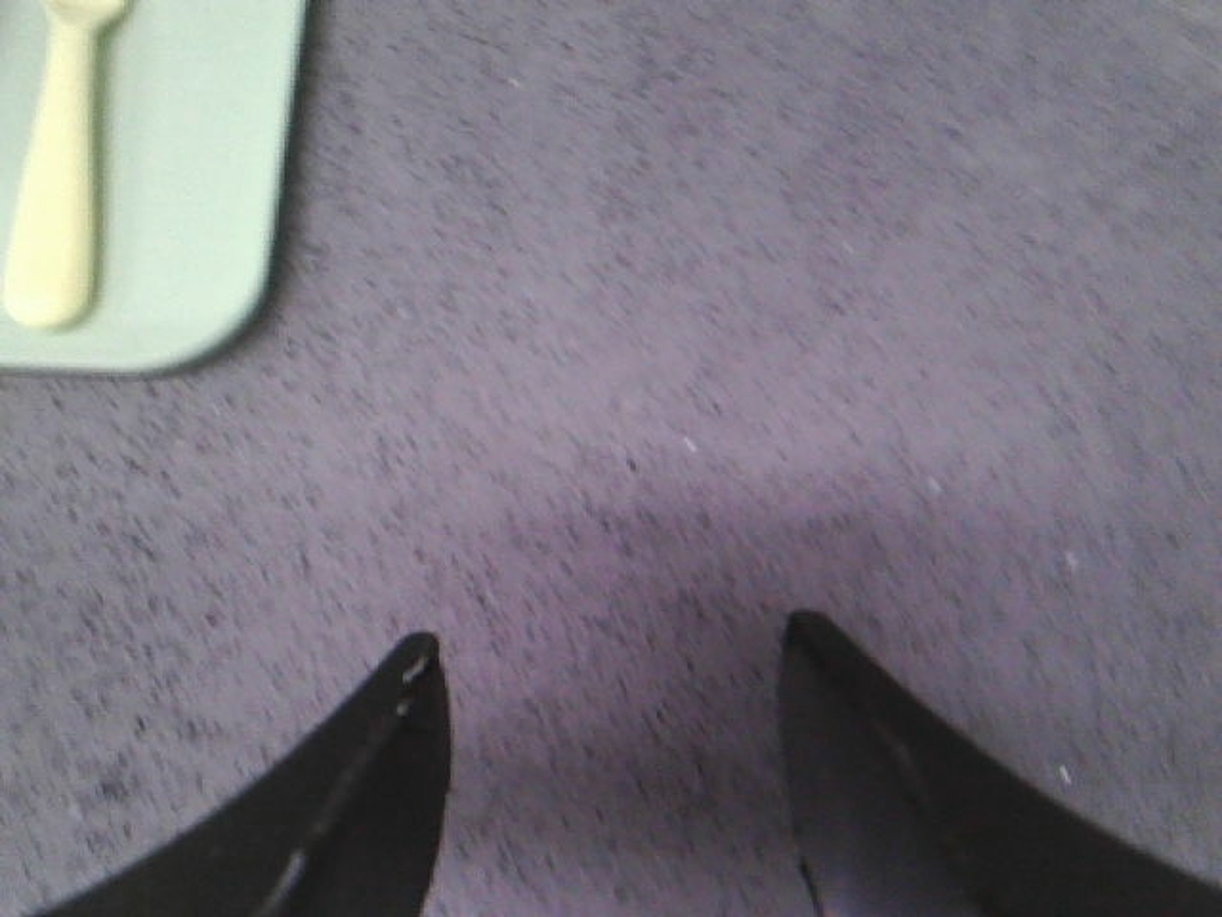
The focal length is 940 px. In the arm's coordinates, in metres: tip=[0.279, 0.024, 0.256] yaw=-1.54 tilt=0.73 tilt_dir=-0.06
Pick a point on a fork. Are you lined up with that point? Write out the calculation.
Fork: pixel (52, 247)
Going straight down, the gripper lands at: (587, 754)
Offset right in the picture: about -0.155 m
Offset up in the picture: about 0.143 m
Picture right, in the arm's axes = (cos(yaw), sin(yaw)) = (cos(-1.54), sin(-1.54)) = (0.031, -1.000)
Picture up, in the arm's axes = (-sin(yaw), cos(yaw)) = (1.000, 0.031)
Move = offset right * picture right + offset up * picture up = -0.155 * (0.031, -1.000) + 0.143 * (1.000, 0.031) = (0.138, 0.159) m
New position = tip + move = (0.279, 0.024) + (0.138, 0.159) = (0.417, 0.183) m
Distance to move = sqrt(0.138^2 + 0.159^2) = 0.211 m
Lined up (within 0.02 m)? 0.211 >= 0.02, so no
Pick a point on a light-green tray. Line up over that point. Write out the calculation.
Light-green tray: pixel (201, 71)
Going straight down, the gripper lands at: (587, 754)
Offset right in the picture: about -0.122 m
Offset up in the picture: about 0.211 m
Picture right, in the arm's axes = (cos(yaw), sin(yaw)) = (cos(-1.54), sin(-1.54)) = (0.031, -1.000)
Picture up, in the arm's axes = (-sin(yaw), cos(yaw)) = (1.000, 0.031)
Move = offset right * picture right + offset up * picture up = -0.122 * (0.031, -1.000) + 0.211 * (1.000, 0.031) = (0.207, 0.129) m
New position = tip + move = (0.279, 0.024) + (0.207, 0.129) = (0.486, 0.153) m
Distance to move = sqrt(0.207^2 + 0.129^2) = 0.244 m
Lined up before the move (within 0.02 m)? 0.244 >= 0.02, so no
